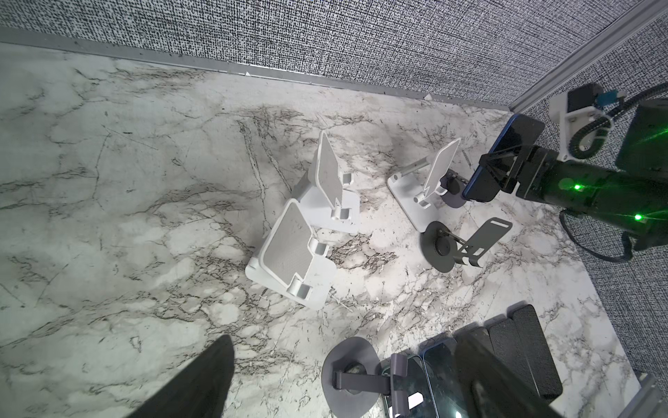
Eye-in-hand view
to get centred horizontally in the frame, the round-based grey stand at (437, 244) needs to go left.
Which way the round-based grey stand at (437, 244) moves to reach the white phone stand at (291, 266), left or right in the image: left.
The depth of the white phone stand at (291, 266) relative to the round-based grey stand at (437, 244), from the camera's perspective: closer.
